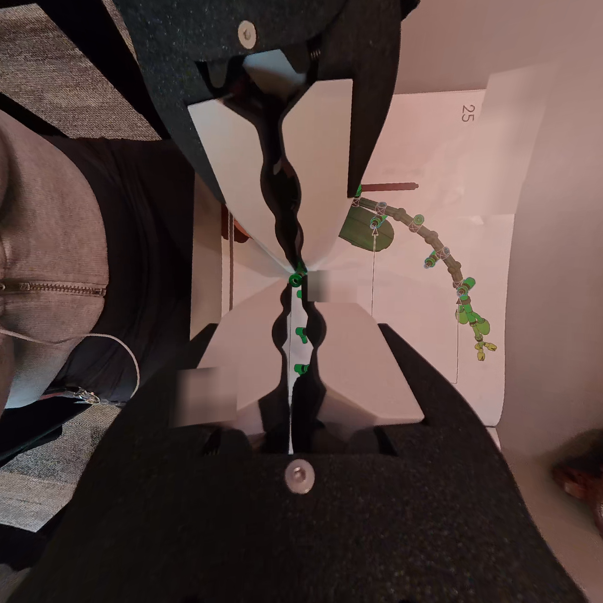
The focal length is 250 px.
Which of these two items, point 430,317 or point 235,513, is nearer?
point 235,513

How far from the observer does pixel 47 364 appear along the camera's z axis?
0.23 meters

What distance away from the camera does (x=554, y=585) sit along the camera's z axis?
40mm

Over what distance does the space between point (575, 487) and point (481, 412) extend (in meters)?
0.06

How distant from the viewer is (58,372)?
0.836ft

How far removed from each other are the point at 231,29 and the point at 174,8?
18 millimetres

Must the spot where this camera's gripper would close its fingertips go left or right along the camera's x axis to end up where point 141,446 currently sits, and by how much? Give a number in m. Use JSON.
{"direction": "left", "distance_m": 0.035}

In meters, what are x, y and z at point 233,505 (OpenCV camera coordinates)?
(-0.012, 0.037, 0.045)

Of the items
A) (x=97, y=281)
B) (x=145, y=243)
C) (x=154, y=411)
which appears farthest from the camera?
(x=145, y=243)

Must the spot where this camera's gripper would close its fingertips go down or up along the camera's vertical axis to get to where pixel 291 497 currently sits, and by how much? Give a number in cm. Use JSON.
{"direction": "down", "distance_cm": 4.6}

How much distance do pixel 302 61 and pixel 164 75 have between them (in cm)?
5.1

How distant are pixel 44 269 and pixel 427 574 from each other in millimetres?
275

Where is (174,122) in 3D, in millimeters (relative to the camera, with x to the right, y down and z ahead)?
(-52, -73, 103)

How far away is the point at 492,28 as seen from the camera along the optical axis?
0.465 ft

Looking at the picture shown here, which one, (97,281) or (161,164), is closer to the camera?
(97,281)

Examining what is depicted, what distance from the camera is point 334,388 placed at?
7.1cm

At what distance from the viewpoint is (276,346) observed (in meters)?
0.09

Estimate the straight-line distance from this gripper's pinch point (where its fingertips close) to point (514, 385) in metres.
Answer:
0.14

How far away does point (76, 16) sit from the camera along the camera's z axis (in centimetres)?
23.6

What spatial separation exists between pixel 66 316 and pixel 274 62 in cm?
24.6

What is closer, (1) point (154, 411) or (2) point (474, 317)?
(1) point (154, 411)

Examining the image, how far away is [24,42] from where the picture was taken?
0.92 m

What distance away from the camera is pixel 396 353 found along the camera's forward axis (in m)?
0.08

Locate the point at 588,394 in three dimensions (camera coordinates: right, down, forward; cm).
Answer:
(16.9, 5.5, 14.9)

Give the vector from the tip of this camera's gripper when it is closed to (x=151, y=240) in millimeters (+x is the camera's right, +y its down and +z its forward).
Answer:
(-167, -58, 140)

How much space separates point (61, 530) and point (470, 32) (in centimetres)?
25.8

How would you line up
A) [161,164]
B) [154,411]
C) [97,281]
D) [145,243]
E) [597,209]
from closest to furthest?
[154,411] → [597,209] → [97,281] → [145,243] → [161,164]
